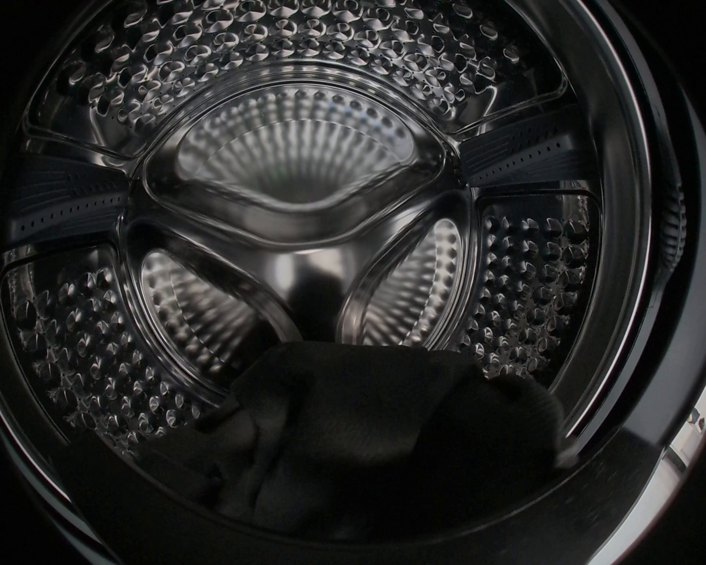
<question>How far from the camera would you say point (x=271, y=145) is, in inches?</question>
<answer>6.8 in</answer>
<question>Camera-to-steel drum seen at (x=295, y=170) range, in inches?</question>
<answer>7.1 in</answer>
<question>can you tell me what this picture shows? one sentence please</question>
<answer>it's a view into the shiny metal drum of a front-loading washer or dryer, with some dark fabric lying at the bottom.</answer>
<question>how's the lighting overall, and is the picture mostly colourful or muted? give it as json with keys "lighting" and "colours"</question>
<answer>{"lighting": "dim", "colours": "muted"}</answer>
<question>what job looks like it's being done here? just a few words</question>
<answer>loading or unloading laundry</answer>
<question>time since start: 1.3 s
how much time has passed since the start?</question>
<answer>1.3 seconds</answer>
